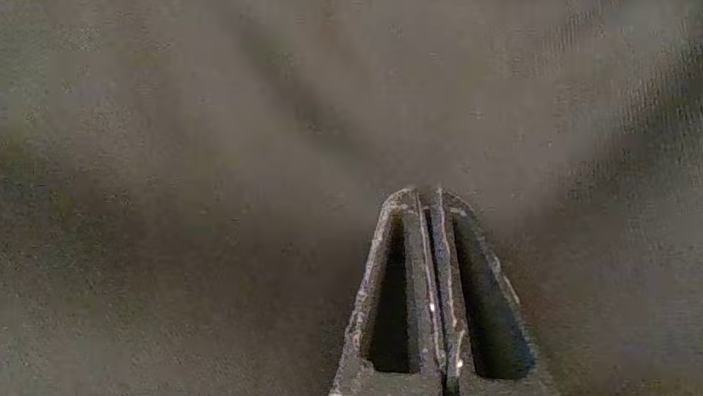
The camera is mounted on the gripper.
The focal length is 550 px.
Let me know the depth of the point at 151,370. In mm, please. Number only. 144
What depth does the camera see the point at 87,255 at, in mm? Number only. 146
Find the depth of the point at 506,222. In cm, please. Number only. 14.2
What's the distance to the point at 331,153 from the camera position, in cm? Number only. 15.2
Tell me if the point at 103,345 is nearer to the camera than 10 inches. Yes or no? yes
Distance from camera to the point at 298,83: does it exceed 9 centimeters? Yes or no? yes
